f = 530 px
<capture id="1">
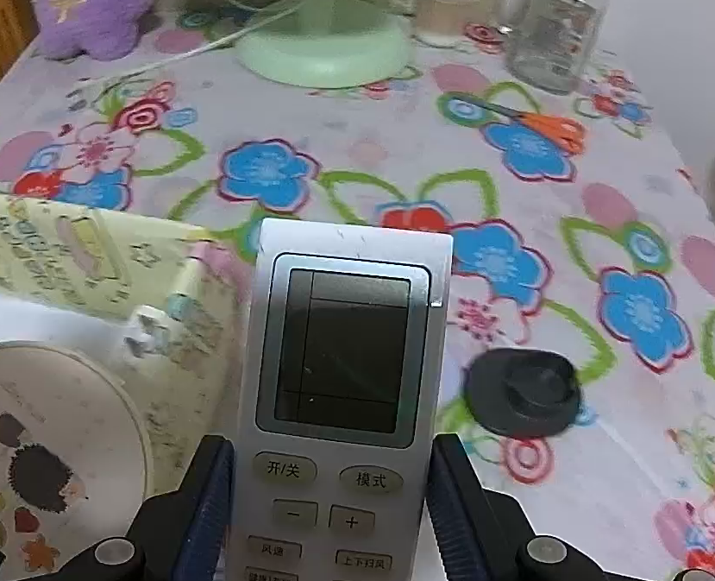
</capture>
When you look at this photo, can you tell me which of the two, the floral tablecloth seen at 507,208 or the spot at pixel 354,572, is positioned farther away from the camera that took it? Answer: floral tablecloth seen at 507,208
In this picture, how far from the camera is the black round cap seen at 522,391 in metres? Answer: 0.272
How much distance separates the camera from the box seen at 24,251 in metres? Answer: 0.238
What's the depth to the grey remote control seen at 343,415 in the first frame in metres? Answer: 0.112
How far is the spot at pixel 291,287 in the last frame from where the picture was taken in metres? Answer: 0.116
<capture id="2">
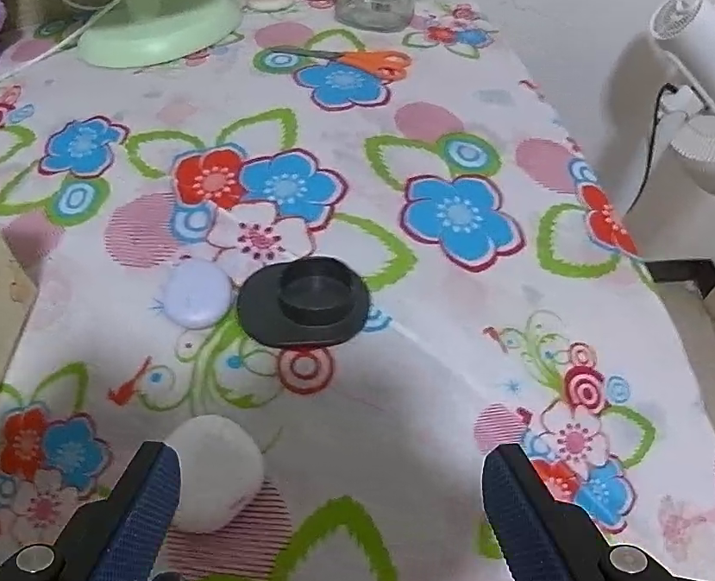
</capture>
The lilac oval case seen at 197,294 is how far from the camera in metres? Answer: 0.277
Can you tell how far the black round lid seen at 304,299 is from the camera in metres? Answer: 0.274
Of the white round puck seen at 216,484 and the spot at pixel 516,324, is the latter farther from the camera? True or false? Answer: true
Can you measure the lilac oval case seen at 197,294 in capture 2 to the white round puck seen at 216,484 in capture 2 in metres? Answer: 0.108
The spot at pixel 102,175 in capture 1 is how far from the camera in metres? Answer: 0.367
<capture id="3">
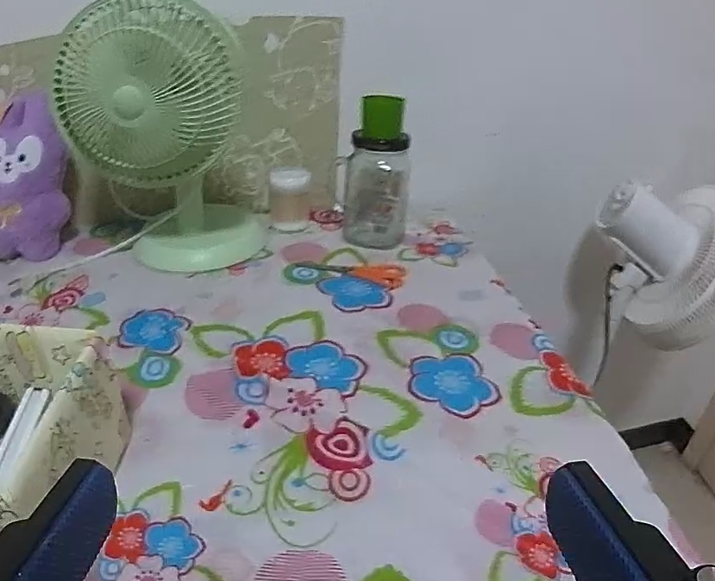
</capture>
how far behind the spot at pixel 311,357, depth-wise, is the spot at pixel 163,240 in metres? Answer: 0.149
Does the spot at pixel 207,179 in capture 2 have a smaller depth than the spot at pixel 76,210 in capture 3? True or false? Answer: true
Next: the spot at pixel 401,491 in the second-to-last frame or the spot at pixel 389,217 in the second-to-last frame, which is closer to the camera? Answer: spot at pixel 401,491 in the second-to-last frame
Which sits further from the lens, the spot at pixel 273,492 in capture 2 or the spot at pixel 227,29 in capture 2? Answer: spot at pixel 227,29 in capture 2
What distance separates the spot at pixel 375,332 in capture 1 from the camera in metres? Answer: 0.114
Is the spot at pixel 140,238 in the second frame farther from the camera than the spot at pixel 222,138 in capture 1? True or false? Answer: false
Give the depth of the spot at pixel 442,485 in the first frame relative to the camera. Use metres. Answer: 0.100
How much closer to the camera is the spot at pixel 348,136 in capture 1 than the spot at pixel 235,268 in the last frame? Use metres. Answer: 0.199
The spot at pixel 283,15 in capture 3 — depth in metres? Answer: 0.635
